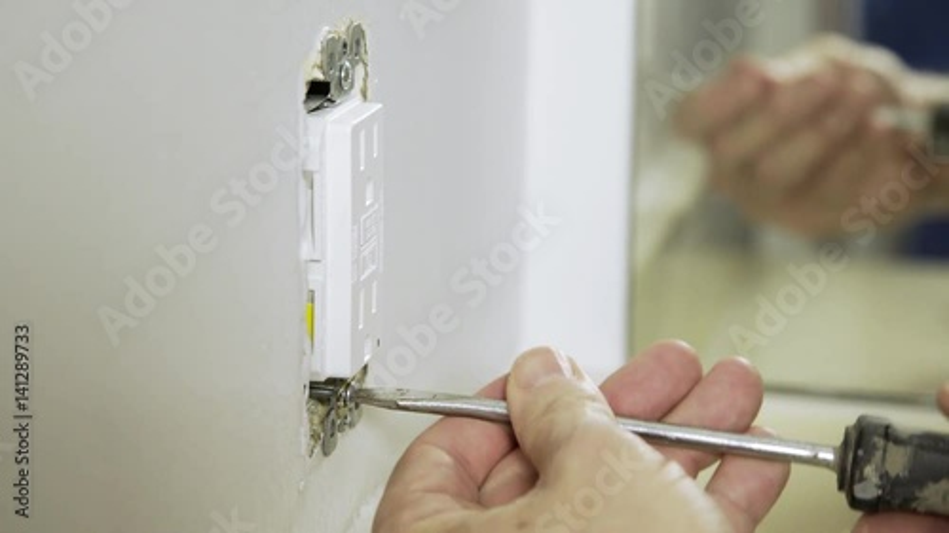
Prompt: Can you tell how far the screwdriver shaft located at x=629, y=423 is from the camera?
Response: 47.2 centimeters

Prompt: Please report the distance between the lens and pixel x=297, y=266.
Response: 43.2 centimeters

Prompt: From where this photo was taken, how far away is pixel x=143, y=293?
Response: 40.6 centimeters

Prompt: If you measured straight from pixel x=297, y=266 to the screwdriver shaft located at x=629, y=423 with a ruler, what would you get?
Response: 8.7 centimeters

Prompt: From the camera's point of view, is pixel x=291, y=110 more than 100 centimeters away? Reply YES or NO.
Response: NO

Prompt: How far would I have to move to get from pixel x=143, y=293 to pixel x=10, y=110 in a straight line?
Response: 4.3 centimeters

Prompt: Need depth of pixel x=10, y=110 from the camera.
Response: 38.9 centimeters

